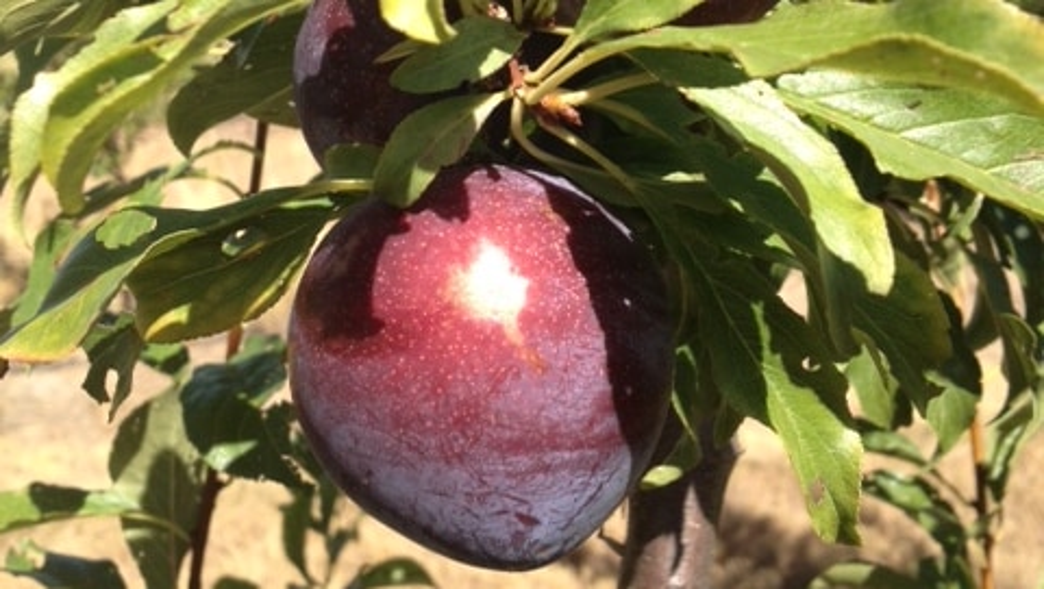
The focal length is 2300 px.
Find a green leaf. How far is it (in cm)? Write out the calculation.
Location: (784, 387)
Endpoints: (697, 246), (858, 540)
Size in pixels = √((858 − 697)² + (540 − 246)²) = 335 px
Actual size ≈ 5.5 cm
Distance = focal length × actual size ÷ size in pixels = 2300 × 5.5 ÷ 335 = 37.8 cm
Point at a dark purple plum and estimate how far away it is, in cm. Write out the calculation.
Location: (481, 361)
Endpoints: (429, 188), (547, 561)
Size in pixels = √((547 − 429)² + (561 − 188)²) = 391 px
Actual size ≈ 6.1 cm
Distance = focal length × actual size ÷ size in pixels = 2300 × 6.1 ÷ 391 = 35.9 cm
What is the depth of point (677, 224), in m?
0.372
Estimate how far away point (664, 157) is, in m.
0.381
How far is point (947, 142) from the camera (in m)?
0.349
